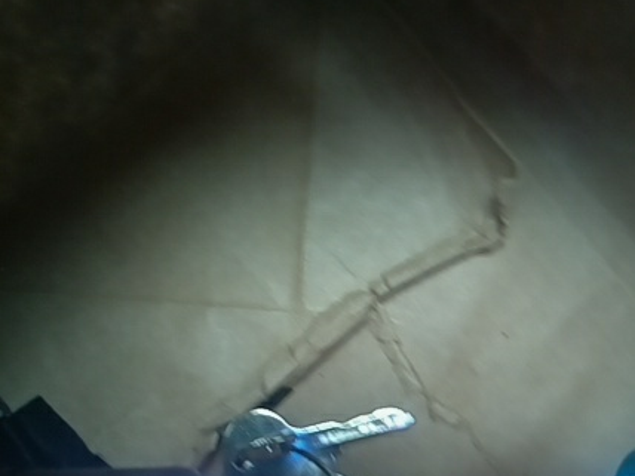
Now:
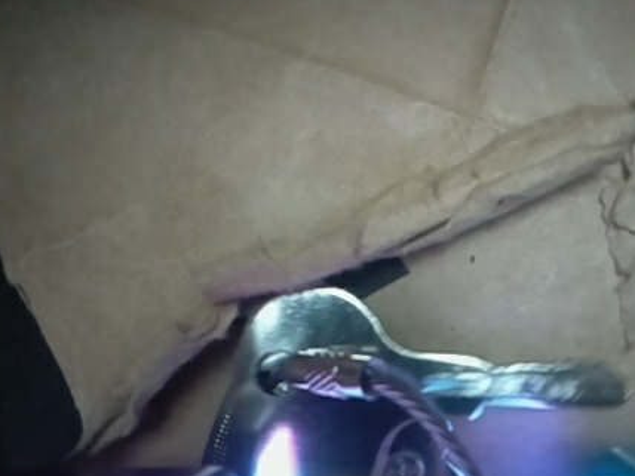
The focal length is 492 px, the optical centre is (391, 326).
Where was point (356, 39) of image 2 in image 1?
[237, 290]
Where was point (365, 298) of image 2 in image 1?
[276, 409]
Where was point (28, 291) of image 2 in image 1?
[105, 456]
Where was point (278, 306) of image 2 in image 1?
[234, 425]
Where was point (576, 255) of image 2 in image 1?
[368, 359]
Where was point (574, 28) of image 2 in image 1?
[336, 257]
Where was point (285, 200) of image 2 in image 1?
[225, 375]
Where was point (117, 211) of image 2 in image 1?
[143, 403]
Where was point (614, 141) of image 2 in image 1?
[362, 308]
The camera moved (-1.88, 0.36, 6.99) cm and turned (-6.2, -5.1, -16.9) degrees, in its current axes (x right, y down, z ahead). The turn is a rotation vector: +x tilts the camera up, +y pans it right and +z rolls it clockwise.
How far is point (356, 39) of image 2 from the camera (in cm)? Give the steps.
In image 1: (237, 290)
Lens distortion: too large to triangulate
Depth ≈ 6.2 cm
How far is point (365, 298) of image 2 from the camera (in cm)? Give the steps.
In image 1: (276, 409)
Lens distortion: small
Without the rotation = (276, 409) rotated by (6.2, 5.1, 16.9) degrees = (311, 325)
Disparity in x = 311 - 365 = -54 px
Pixels from centre = 311 - 391 = -80 px
Depth = (focal length * move right - pixels from centre * move ahead) / disparity = (492 * (-1.88) - (-80) * 6.99) / (-54) = (-924.96 - (-559.2)) / (-54) = -365.76 / (-54) = 6.8 cm
